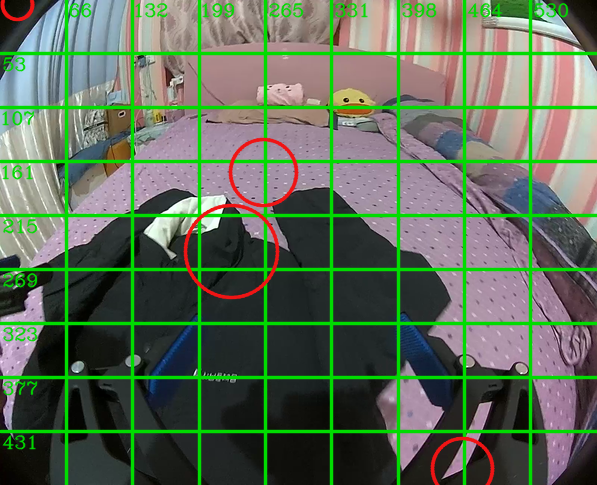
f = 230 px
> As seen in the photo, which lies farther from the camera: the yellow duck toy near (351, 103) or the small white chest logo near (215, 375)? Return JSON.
{"value": "yellow duck toy"}
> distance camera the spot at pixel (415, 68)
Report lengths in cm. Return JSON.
{"value_cm": 115.8}
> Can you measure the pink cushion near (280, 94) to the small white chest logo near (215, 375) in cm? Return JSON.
{"value_cm": 144.4}
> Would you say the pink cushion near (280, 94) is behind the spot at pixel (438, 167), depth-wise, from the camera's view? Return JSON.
{"value": true}
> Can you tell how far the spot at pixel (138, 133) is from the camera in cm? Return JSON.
{"value_cm": 126.0}
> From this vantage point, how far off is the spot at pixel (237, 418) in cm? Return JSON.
{"value_cm": 18.2}
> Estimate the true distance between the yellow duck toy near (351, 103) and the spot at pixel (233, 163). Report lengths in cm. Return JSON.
{"value_cm": 95.4}
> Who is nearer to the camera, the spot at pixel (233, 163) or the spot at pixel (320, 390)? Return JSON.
{"value": "spot at pixel (320, 390)"}
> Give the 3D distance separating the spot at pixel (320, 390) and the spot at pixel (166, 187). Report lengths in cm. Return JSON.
{"value_cm": 63.0}
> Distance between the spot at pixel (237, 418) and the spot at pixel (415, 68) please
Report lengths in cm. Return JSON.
{"value_cm": 200.3}
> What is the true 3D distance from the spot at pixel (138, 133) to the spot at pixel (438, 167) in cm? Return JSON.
{"value_cm": 190.9}
